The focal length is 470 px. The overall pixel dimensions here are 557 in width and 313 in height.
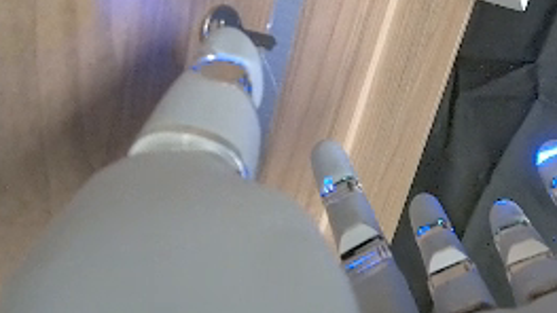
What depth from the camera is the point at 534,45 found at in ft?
1.488

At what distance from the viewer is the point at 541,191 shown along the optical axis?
441 millimetres

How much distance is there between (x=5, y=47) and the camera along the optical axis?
0.429ft

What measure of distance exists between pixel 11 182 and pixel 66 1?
0.047 m

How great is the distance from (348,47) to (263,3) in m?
0.078

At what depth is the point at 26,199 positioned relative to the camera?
148mm

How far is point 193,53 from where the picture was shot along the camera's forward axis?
0.177 metres

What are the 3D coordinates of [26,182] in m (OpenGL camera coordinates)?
(-0.066, -0.008, -0.146)

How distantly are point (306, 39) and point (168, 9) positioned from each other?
8.0 centimetres

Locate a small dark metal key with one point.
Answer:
[223, 20]

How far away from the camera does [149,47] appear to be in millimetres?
162

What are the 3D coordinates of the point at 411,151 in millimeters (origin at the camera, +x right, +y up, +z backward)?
(124, 4, -417)

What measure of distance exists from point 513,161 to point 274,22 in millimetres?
359

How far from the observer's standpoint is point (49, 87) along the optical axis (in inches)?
5.60

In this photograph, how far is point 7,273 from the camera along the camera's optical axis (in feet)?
0.492
